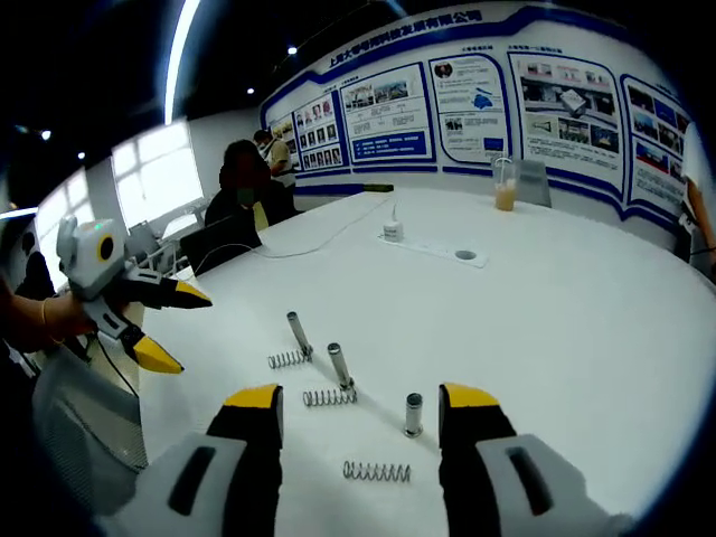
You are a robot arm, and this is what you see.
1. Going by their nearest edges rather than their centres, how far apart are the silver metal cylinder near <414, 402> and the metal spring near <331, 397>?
Roughly 5.7 centimetres.
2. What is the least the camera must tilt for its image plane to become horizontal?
Roughly 62 deg.
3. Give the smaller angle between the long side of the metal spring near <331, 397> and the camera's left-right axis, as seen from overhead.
Roughly 1 deg.
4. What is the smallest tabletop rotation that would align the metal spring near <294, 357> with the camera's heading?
Roughly 81 deg.
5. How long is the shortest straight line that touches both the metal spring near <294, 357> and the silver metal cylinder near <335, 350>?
Roughly 5.8 centimetres.
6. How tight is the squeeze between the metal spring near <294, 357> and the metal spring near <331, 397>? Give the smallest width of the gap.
Roughly 4.8 centimetres.
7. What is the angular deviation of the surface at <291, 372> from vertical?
Roughly 90 deg.
